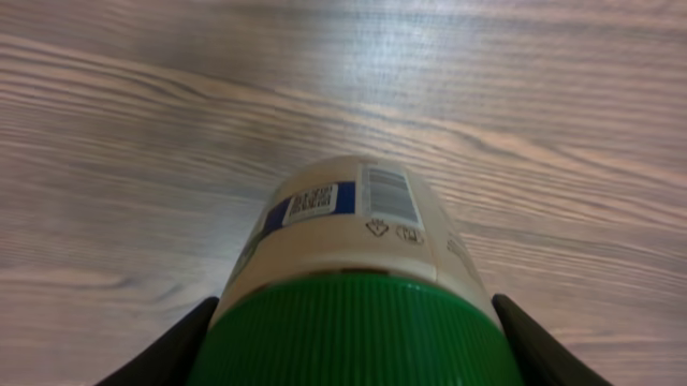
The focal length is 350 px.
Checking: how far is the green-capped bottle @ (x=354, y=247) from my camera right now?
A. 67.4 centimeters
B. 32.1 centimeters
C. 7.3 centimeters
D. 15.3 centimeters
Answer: C. 7.3 centimeters
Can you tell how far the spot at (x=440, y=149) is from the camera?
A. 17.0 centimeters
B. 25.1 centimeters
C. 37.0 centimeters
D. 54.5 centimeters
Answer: B. 25.1 centimeters
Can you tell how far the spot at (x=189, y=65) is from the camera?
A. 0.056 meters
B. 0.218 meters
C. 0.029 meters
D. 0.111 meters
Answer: B. 0.218 meters
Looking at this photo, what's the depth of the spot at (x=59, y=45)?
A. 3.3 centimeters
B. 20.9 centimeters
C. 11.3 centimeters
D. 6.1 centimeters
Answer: B. 20.9 centimeters
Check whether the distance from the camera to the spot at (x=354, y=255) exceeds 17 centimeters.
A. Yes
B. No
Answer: B. No
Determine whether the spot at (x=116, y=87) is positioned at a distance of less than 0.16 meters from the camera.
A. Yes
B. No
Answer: B. No
